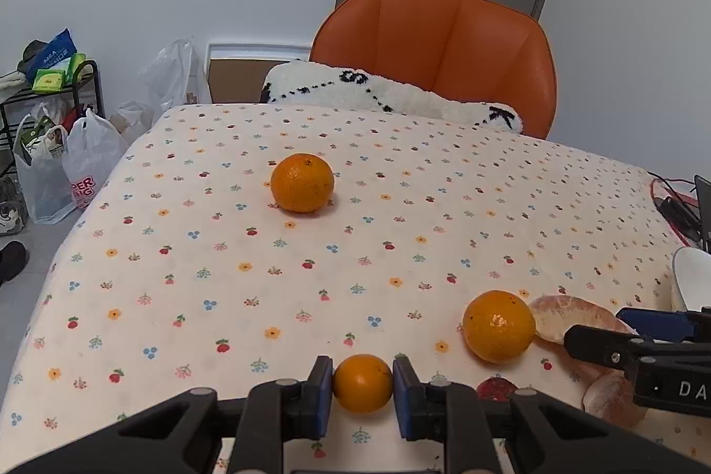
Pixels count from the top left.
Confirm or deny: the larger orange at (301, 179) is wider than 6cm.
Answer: No.
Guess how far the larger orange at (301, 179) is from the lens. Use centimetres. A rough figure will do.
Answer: In camera coordinates, the larger orange at (301, 179) has a depth of 24cm.
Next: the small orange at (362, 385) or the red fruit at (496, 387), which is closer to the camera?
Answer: Of the small orange at (362, 385) and the red fruit at (496, 387), the one in front from the camera's view is the small orange.
